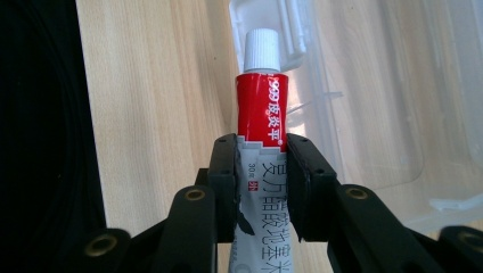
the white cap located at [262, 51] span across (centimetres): 1.2
